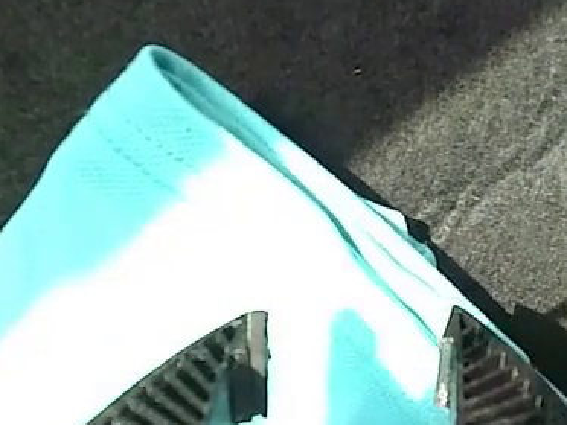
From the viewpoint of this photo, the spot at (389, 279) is 171 mm away.
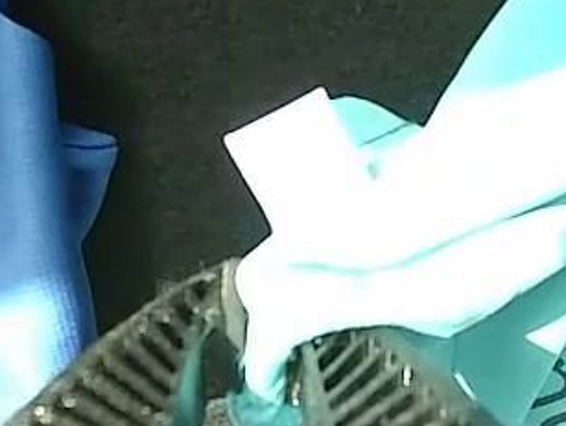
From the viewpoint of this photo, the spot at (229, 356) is 124 mm away.
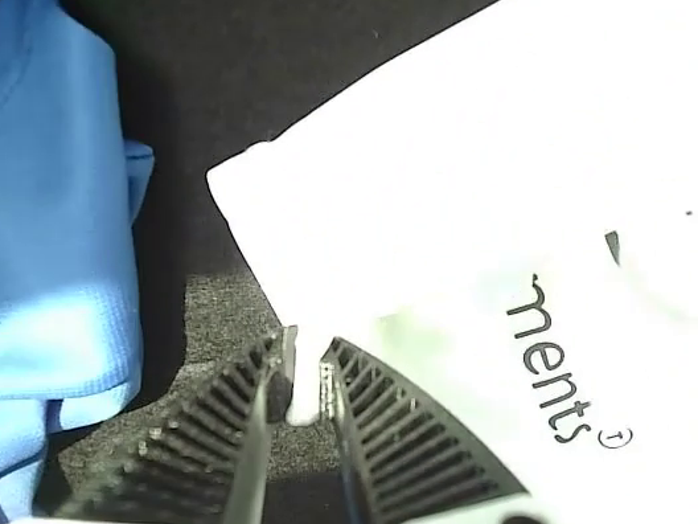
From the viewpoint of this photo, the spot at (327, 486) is 199 mm away.
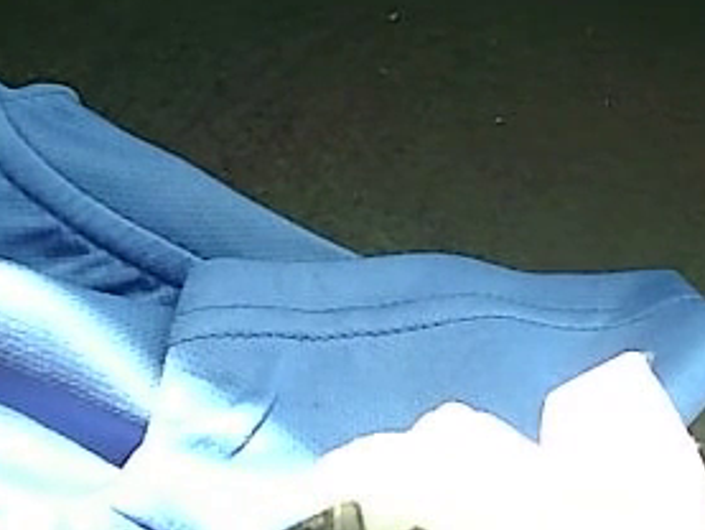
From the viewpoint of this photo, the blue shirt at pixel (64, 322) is 216 mm away.
